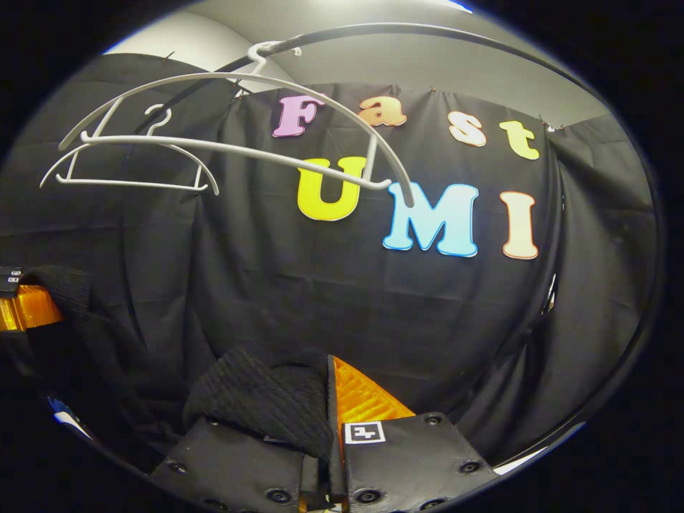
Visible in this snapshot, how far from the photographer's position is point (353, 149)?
0.86 metres

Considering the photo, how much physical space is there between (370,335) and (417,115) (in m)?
1.06

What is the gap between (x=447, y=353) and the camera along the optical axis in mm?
699

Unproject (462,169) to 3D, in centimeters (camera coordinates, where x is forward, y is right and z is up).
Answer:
(74.8, 47.5, 38.3)

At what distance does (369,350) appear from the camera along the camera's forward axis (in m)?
0.76

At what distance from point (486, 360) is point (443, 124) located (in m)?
1.12

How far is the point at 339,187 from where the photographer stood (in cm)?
84.4

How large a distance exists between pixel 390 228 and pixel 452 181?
32.9 cm

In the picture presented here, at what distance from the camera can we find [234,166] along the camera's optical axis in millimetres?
914

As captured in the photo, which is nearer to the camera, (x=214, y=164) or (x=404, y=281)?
(x=404, y=281)

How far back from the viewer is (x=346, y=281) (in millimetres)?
800

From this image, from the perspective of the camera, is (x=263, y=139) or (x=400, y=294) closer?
(x=400, y=294)

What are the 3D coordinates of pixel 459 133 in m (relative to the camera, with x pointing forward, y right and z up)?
(0.761, 0.520, 0.601)

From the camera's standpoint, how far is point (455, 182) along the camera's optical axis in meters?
0.75

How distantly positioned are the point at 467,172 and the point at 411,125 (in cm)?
33.2

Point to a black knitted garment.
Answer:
(264, 399)

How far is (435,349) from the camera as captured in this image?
2.330ft
